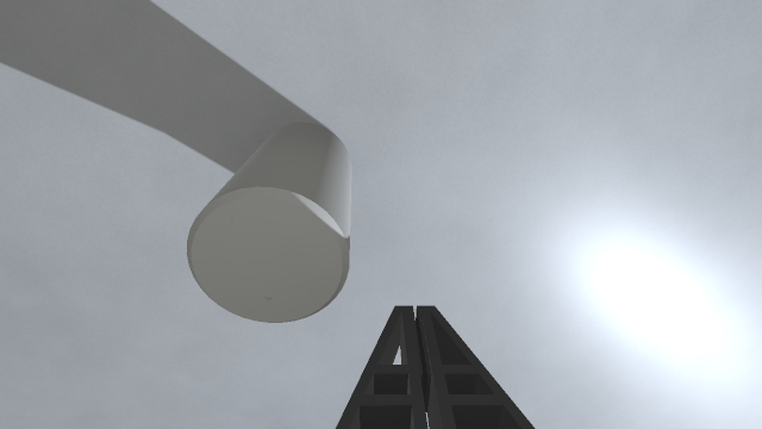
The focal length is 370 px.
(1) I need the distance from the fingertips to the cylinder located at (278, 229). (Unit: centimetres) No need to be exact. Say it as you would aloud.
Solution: Five centimetres.
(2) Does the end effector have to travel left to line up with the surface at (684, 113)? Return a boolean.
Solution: False
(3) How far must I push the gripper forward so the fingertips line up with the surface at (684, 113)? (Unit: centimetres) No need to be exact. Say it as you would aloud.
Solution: Five centimetres.
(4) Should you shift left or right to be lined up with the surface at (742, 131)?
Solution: Right.
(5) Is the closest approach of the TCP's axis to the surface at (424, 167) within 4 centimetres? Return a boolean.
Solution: True
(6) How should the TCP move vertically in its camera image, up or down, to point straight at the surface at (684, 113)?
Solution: Up.
